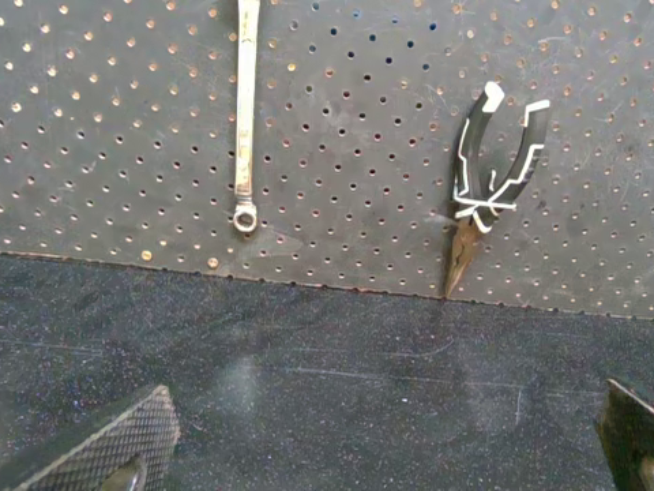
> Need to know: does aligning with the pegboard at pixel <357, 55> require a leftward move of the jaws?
yep
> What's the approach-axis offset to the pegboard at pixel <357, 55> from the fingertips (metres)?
Approx. 0.251 metres.
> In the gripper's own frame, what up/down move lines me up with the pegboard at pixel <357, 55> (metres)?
Up by 0.057 metres.
